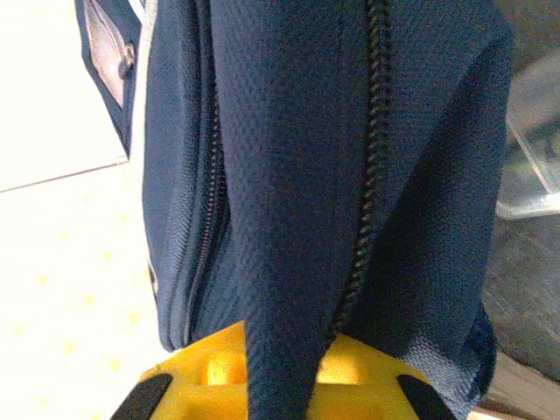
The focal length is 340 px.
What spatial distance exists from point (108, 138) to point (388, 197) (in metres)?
0.742

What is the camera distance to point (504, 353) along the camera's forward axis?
15.9 centimetres

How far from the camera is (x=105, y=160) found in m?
0.780

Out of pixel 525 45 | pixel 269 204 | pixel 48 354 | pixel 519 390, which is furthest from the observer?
pixel 48 354

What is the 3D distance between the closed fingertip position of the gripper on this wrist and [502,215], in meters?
0.105

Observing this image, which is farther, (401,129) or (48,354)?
(48,354)

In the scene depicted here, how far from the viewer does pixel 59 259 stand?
699 mm

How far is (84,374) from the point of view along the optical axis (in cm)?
65.5

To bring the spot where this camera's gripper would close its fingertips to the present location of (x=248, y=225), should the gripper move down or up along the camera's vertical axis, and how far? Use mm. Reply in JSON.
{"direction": "up", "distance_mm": 32}

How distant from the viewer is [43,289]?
0.671m

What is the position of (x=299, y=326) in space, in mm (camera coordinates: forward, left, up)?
(64, -3, -23)

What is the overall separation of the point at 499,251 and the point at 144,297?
0.745 meters

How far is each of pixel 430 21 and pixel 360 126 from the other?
0.032m

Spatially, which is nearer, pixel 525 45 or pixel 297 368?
pixel 297 368

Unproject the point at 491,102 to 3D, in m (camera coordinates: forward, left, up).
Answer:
(0.088, -0.054, 0.027)

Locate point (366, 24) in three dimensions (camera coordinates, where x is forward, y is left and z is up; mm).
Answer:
(67, -16, 36)

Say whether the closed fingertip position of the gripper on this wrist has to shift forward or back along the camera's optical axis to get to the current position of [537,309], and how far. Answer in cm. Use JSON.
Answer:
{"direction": "forward", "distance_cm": 4.7}

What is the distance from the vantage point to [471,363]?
102mm

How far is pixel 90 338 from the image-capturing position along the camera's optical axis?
2.230 ft

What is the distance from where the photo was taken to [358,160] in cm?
7.0

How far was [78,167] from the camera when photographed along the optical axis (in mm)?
752

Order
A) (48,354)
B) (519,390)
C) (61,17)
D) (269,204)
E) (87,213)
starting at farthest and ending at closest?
(87,213) → (48,354) → (61,17) → (519,390) → (269,204)

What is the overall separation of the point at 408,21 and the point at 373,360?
0.072 meters

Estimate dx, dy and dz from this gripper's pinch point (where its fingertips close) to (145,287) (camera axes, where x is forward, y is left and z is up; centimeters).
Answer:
(66.4, 30.7, -14.3)

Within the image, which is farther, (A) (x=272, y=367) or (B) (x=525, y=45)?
(B) (x=525, y=45)

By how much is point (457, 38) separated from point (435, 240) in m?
0.050

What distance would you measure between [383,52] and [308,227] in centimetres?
4.0
